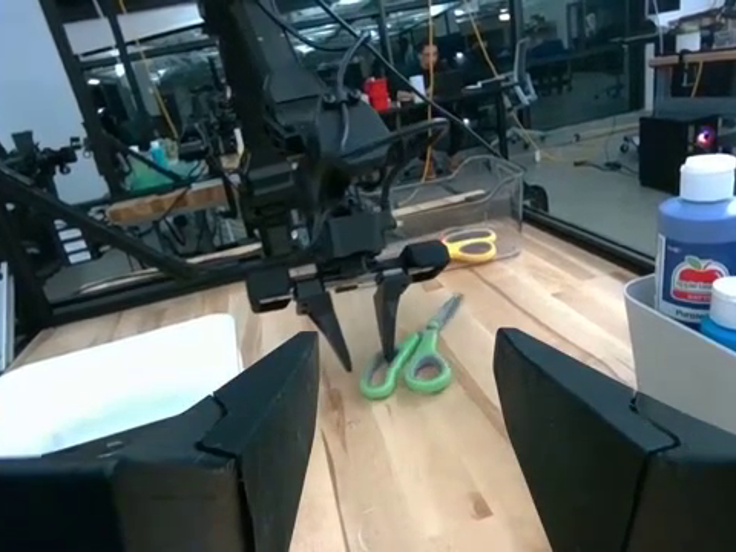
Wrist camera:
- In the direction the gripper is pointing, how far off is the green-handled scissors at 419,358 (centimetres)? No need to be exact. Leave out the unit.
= 32
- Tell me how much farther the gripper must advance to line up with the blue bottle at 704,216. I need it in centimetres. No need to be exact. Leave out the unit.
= 19
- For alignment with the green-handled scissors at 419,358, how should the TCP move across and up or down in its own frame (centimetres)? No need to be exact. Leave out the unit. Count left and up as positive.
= [-3, -18]
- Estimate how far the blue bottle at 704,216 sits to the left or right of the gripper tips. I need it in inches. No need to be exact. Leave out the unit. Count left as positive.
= -7
